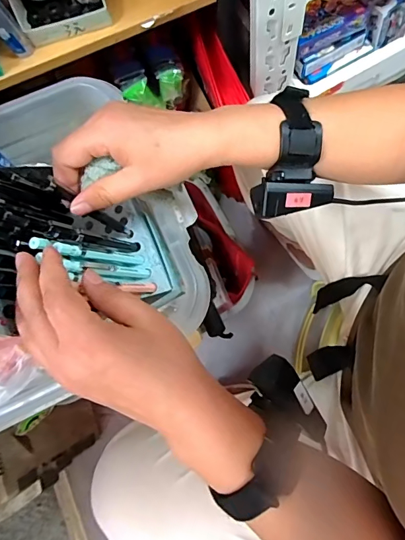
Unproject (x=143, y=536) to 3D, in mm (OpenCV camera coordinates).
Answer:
(-57, 275, 472)

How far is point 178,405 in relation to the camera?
27.1 centimetres

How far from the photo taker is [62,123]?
45.7 cm

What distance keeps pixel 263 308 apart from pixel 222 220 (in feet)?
0.951

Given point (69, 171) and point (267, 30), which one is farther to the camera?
point (267, 30)

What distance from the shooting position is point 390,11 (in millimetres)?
655

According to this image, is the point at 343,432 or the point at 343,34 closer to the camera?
the point at 343,432

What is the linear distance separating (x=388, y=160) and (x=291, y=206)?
0.092 metres

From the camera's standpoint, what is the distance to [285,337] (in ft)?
3.035

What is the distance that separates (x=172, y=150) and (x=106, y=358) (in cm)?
15.0

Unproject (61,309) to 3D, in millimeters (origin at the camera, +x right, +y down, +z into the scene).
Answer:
(-84, 21, 263)

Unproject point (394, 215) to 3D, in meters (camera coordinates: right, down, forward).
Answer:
(0.236, -0.068, 0.467)

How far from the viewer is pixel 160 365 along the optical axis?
10.56 inches

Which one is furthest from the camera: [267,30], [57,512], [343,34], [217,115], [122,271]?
[57,512]

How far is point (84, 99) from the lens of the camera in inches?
16.92

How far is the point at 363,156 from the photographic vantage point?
1.052 ft

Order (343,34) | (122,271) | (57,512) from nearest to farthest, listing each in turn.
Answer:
(122,271) < (343,34) < (57,512)

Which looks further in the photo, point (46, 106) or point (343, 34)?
point (343, 34)

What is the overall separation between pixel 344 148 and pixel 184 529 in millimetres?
436

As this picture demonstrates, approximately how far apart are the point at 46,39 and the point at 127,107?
322 mm

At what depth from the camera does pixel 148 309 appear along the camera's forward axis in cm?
28.9

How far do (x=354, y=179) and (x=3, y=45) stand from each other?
0.479 m

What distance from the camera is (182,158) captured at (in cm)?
30.3
